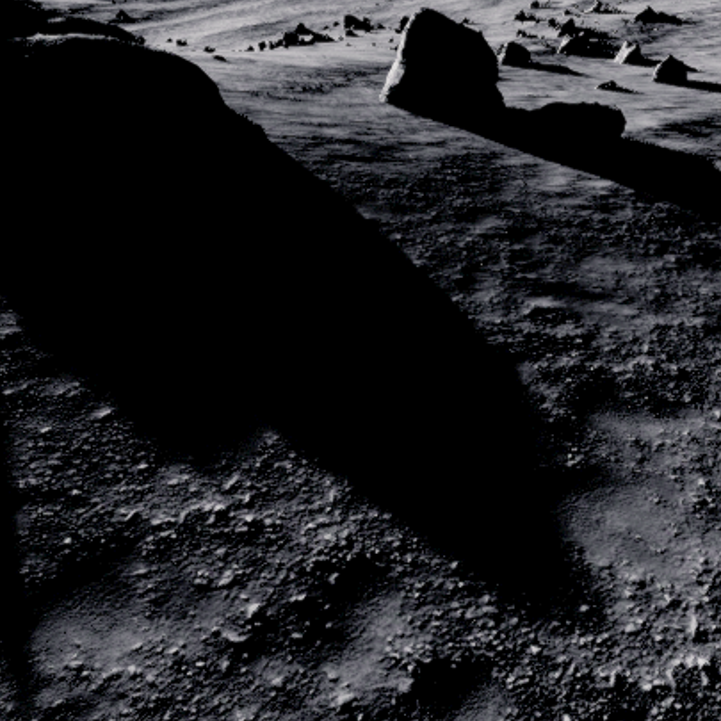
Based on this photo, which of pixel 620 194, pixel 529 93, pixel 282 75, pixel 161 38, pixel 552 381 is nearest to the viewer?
pixel 552 381

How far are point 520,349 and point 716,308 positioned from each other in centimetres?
354

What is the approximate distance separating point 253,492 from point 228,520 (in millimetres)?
388

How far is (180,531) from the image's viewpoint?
4906mm

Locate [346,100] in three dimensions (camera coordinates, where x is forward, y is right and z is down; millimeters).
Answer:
(17784, -501, -7864)

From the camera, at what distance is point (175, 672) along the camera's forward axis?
3996mm

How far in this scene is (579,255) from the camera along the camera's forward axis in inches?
398

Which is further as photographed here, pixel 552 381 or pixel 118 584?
pixel 552 381

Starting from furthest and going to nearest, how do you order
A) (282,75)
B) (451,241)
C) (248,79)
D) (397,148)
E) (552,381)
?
(282,75), (248,79), (397,148), (451,241), (552,381)

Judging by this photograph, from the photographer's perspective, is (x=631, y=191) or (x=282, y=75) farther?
(x=282, y=75)

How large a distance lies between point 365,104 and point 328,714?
17.1 m

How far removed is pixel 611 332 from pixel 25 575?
763 centimetres

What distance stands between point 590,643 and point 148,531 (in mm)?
3804

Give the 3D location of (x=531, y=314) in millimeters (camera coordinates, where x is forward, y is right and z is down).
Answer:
(8473, 2450, -645)

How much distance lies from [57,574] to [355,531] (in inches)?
99.6

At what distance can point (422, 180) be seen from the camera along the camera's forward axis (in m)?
12.2

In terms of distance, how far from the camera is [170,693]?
3.88 meters

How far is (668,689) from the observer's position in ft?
14.3

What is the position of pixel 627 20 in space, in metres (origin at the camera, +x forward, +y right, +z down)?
(49.80, 21.79, -27.84)

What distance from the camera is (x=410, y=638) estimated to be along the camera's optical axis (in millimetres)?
4442

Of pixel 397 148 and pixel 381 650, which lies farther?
pixel 397 148

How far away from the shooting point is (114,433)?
18.6 ft

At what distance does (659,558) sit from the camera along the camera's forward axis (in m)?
5.29
